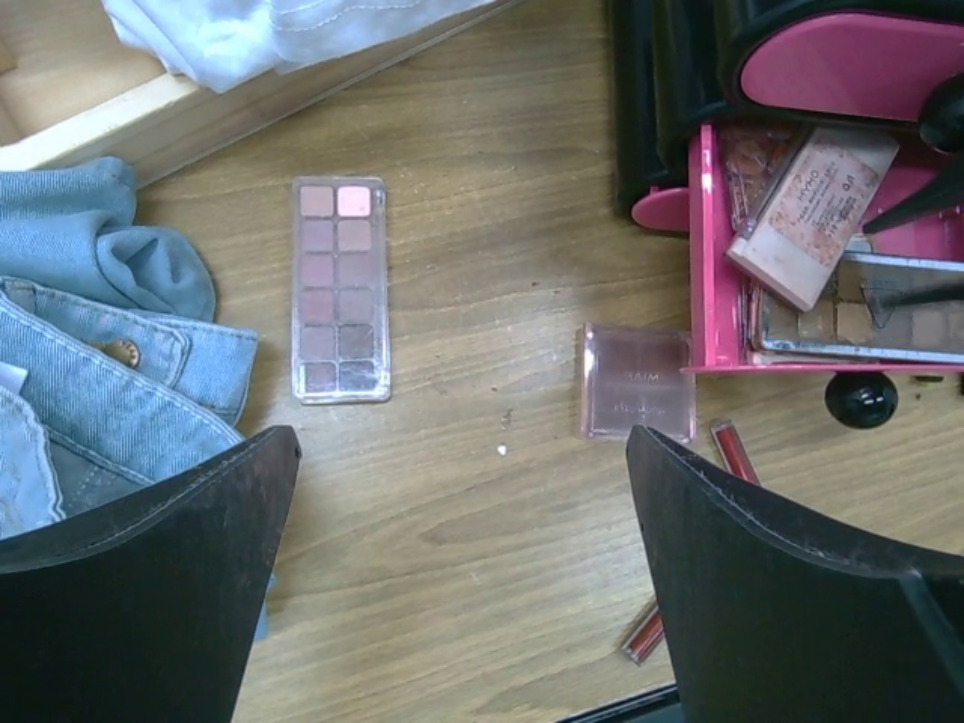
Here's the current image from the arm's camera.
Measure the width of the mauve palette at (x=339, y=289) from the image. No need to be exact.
About 52 millimeters

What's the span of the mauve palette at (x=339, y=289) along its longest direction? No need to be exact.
About 132 millimeters

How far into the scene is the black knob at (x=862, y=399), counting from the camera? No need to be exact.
About 276 millimeters

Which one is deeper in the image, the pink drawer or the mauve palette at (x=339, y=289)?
The mauve palette

